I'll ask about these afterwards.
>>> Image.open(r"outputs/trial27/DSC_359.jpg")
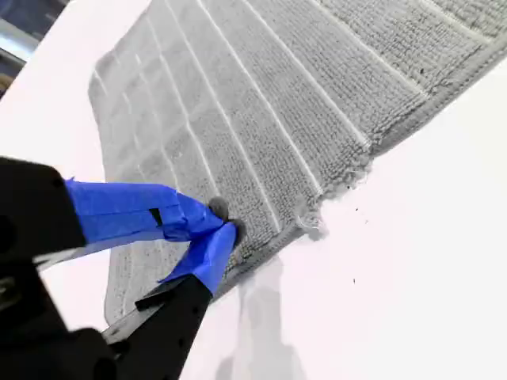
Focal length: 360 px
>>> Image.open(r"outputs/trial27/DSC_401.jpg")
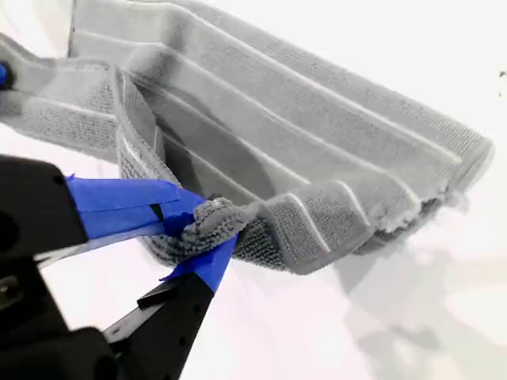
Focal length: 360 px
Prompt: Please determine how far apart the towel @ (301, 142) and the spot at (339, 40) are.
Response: 58 millimeters

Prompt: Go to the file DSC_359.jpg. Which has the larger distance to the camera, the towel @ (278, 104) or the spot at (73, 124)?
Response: the spot at (73, 124)

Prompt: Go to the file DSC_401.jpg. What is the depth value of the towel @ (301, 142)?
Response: 203 millimeters

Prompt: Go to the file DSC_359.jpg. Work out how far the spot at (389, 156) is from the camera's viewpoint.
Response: 126 millimeters

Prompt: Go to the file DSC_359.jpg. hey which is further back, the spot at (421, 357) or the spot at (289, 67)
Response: the spot at (289, 67)

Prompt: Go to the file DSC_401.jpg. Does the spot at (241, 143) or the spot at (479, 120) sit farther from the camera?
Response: the spot at (241, 143)

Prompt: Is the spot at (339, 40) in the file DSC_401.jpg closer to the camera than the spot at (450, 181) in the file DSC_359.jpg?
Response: no

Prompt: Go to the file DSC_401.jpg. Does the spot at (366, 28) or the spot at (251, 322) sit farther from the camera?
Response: the spot at (251, 322)

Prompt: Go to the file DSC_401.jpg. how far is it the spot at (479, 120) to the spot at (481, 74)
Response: 21 millimeters

